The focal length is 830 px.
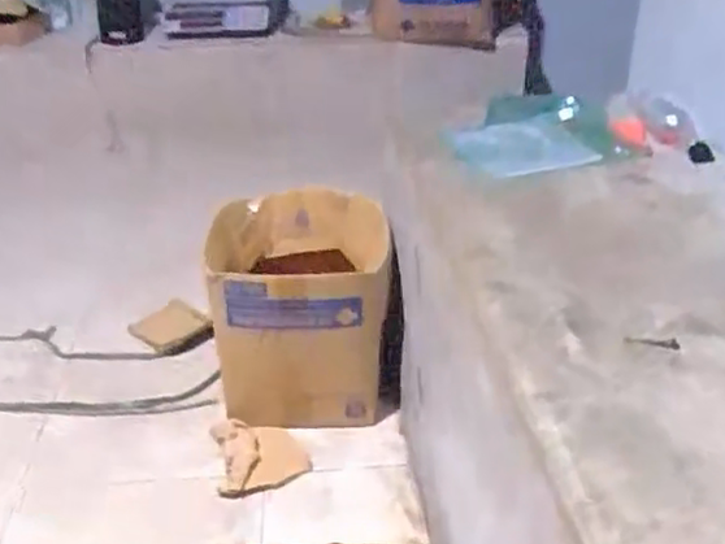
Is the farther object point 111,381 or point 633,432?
point 111,381

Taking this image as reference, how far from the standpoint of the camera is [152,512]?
1.37 m

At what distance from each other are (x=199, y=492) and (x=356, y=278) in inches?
17.71

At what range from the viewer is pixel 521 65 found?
2.81 metres

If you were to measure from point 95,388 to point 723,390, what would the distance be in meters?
1.16

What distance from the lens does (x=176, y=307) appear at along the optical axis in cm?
187.5

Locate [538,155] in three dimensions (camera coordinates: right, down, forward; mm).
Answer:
(284, -188, 1387)

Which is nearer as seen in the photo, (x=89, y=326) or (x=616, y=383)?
(x=616, y=383)

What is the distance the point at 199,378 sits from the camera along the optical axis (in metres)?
1.55

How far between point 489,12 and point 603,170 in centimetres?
169.3

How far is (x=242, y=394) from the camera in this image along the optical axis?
60.62 inches

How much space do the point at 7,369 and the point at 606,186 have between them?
1202 mm

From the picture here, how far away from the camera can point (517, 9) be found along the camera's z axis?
2.70 m

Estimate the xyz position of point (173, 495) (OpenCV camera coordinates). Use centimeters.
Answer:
(-32.3, 38.2, 138.4)

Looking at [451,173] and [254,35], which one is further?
[254,35]

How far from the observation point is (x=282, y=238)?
166.9 centimetres

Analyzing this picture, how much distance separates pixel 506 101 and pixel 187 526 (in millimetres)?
1000

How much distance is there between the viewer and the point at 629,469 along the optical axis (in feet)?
2.77

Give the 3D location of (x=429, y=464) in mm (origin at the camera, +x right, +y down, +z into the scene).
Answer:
(115, 337, 1452)

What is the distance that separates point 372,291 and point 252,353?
0.915 feet

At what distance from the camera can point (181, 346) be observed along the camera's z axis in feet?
5.71

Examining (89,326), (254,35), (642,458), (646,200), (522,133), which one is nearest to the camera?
(642,458)

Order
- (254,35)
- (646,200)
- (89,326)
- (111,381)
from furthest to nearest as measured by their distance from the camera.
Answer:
1. (254,35)
2. (89,326)
3. (111,381)
4. (646,200)
